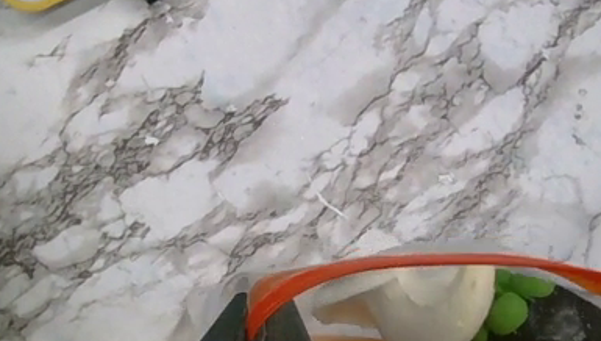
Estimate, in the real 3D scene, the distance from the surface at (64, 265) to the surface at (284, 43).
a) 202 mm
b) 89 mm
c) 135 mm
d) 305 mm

a) 202 mm

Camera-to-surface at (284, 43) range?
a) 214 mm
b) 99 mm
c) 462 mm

c) 462 mm

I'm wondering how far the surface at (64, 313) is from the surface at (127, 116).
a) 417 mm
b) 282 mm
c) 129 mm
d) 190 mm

c) 129 mm

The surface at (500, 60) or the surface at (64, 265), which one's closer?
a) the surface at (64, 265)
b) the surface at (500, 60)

a) the surface at (64, 265)

